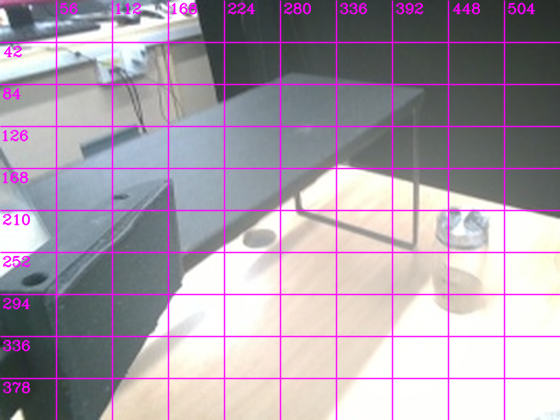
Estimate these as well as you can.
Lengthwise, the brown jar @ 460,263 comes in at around 12.5 centimeters.
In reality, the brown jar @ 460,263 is 5.6 centimeters wide.
